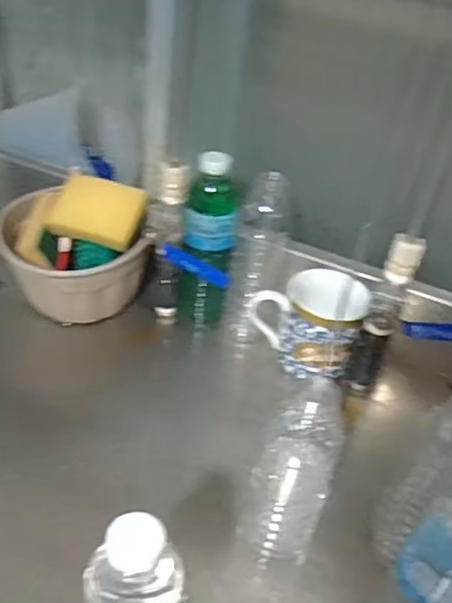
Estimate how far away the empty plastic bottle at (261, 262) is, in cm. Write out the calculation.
Opposite edges: (278, 171), (239, 356)
Real span ≈ 21.9 cm
Span in the image = √((278 − 239)² + (356 − 171)²) = 189 px
Focal length ≈ 640 px
Distance = focal length × real span ÷ span in the image = 640 × 21.9 ÷ 189 = 74.2 cm
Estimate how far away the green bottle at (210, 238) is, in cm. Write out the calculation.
Opposite edges: (218, 151), (198, 326)
Real span ≈ 20.4 cm
Span in the image = √((218 − 198)² + (326 − 151)²) = 176 px
Distance = focal length × real span ÷ span in the image = 640 × 20.4 ÷ 176 = 74.2 cm
